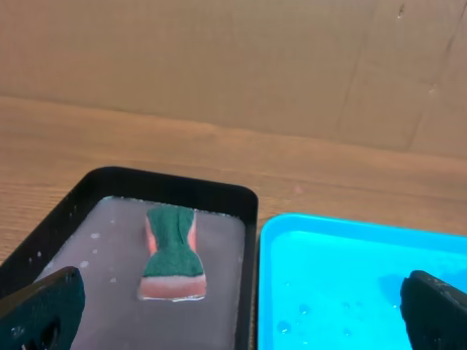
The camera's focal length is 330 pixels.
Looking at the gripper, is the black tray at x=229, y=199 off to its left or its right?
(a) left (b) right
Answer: (a)
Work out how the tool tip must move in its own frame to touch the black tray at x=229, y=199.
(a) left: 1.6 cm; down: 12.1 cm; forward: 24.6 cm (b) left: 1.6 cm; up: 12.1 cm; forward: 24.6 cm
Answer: (a)
